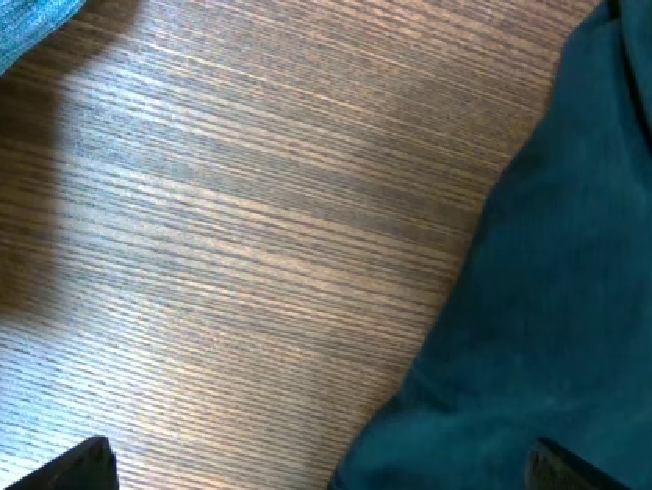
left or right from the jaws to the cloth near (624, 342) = right
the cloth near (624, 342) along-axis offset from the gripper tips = 7.3 centimeters
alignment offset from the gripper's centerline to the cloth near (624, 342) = right by 10.2 centimeters / down by 2.0 centimeters
